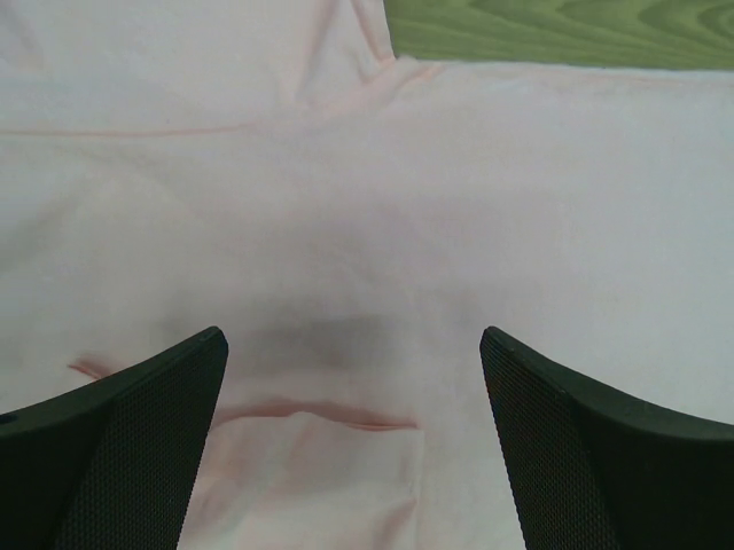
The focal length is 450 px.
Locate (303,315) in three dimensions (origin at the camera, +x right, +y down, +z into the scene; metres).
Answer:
(-0.029, 0.015, 0.194)

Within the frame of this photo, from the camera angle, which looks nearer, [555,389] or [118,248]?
[555,389]

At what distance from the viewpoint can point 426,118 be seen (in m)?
0.202

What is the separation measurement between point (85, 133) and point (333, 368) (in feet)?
0.454

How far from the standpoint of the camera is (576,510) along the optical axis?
0.082 meters

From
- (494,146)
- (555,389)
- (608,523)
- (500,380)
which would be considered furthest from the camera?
(494,146)

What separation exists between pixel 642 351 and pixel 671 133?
0.113 metres

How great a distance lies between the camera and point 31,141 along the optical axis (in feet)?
0.565

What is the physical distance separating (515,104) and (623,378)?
0.480 ft

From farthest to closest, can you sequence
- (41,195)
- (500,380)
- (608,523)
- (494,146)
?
(494,146), (41,195), (500,380), (608,523)

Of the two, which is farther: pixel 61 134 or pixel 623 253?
pixel 623 253

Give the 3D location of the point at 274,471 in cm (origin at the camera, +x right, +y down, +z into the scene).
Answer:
(-4.1, 8.3, 19.4)

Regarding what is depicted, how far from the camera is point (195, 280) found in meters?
0.185

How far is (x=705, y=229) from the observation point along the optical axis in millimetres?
233

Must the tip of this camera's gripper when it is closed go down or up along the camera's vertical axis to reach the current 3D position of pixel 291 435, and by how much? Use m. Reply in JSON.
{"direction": "down", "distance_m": 0.049}

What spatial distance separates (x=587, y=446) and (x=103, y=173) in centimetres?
18.9

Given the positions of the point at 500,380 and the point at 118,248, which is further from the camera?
the point at 118,248

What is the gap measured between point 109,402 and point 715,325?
278 mm

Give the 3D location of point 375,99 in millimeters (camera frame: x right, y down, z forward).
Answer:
(2, -80, 198)

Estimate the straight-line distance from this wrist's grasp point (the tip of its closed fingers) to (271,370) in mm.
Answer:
59

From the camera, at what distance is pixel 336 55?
194 millimetres

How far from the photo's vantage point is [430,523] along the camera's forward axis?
0.208 metres

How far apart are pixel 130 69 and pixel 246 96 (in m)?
0.046

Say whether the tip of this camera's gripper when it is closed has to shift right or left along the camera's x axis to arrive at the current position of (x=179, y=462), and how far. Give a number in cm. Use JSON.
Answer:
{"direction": "left", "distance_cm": 4.2}

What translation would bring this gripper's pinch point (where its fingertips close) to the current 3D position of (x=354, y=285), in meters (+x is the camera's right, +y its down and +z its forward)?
(0.000, -0.016, 0.049)

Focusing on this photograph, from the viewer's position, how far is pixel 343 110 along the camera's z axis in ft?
0.640

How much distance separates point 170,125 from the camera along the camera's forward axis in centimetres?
18.2
